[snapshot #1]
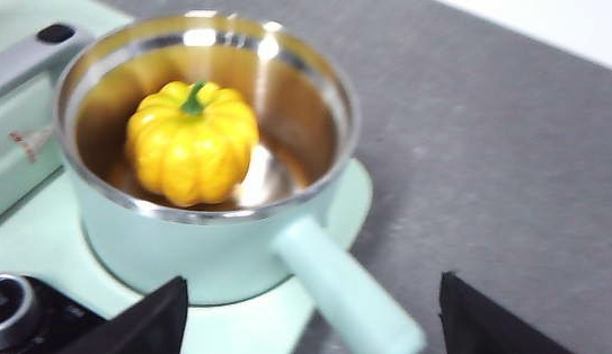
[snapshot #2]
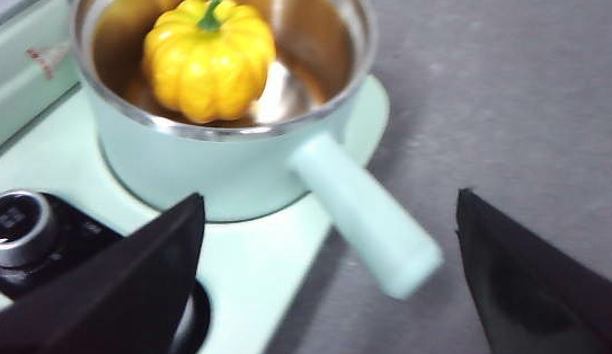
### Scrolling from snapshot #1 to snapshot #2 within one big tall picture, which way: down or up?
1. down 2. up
1. down

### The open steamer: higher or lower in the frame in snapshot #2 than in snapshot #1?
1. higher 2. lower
1. higher

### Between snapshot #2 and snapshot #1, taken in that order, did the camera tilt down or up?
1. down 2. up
2. up

